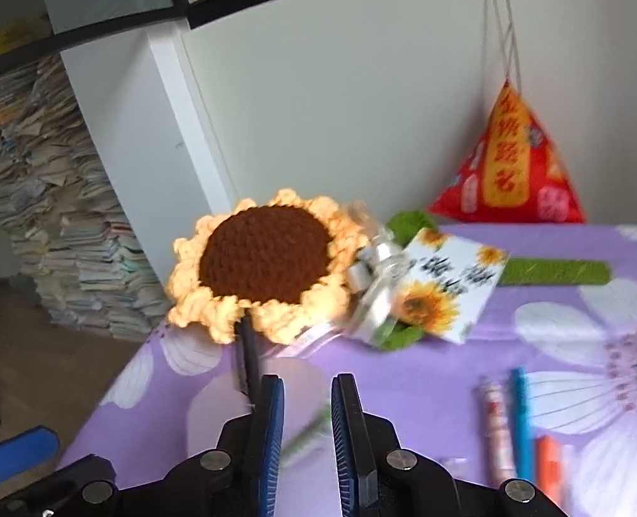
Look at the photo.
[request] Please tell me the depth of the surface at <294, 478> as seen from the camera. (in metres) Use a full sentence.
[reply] Seen from the camera, the surface at <294, 478> lies at a depth of 0.161 metres.
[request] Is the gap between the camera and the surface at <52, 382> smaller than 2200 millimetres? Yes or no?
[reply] Yes
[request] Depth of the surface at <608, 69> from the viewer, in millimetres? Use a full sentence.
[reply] The surface at <608, 69> has a depth from the camera of 409 millimetres.
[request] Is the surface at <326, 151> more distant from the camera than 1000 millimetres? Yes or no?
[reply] No
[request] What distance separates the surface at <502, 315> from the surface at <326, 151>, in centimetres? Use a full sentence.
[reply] The straight-line distance between the surface at <502, 315> and the surface at <326, 151> is 43.4 centimetres.
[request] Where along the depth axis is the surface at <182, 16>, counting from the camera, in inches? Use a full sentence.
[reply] The depth of the surface at <182, 16> is 21.6 inches.
